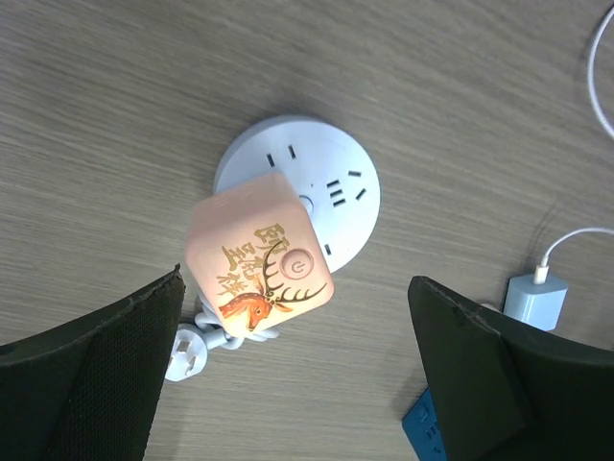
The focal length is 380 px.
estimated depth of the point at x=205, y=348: 260 mm.
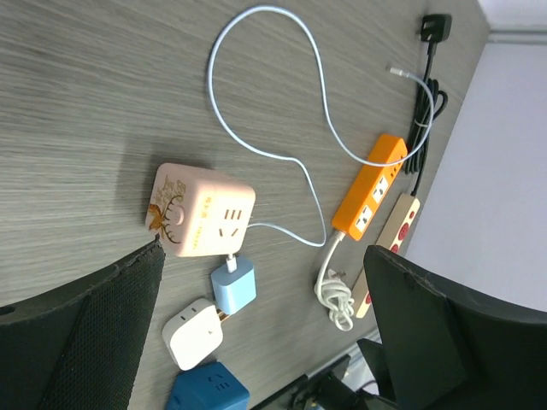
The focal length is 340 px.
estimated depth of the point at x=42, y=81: 185 mm.
